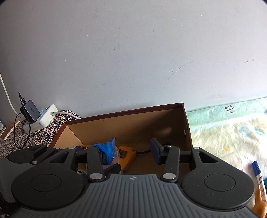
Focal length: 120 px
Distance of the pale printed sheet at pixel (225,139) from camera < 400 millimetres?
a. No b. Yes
b.

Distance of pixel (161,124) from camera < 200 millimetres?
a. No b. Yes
a.

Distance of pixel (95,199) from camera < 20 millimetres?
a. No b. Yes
a.

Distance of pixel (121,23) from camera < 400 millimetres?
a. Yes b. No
a.

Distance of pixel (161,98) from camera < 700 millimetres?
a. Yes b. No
a.

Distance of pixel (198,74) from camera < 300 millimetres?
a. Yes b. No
a.

